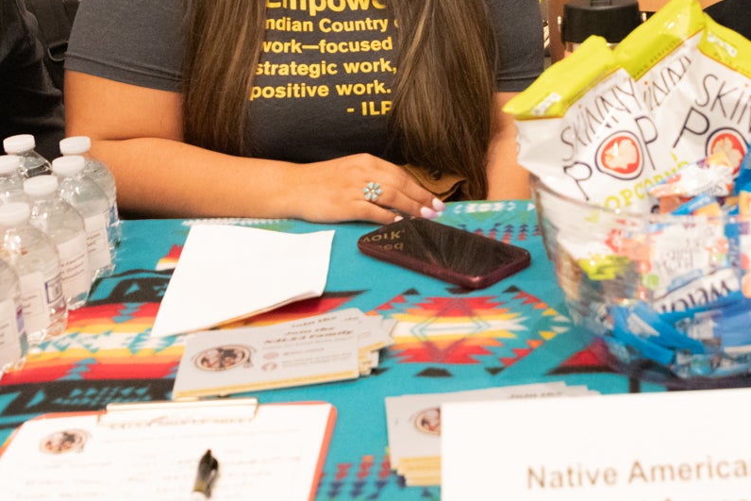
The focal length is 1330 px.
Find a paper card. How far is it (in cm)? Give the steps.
Pixel: (271, 357)
Endpoints: (177, 372), (367, 333)
Apparent size = sqrt((367 - 177)^2 + (372 - 333)^2) = 194 px
True size ≈ 14.2 cm
Distance = focal length * true size / apparent size = 1330 * 14.2 / 194 = 97.4 cm
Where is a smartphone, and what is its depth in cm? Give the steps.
Pixel: (443, 253)
Endpoints: (358, 239), (526, 265)
Apparent size = sqrt((526 - 358)^2 + (265 - 239)^2) = 170 px
True size ≈ 14.7 cm
Distance = focal length * true size / apparent size = 1330 * 14.7 / 170 = 115.0 cm
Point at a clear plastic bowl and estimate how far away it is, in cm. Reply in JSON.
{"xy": [707, 317], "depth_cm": 85.1}
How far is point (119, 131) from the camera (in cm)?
149.8
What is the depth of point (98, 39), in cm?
150.0
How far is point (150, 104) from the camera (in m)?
1.508
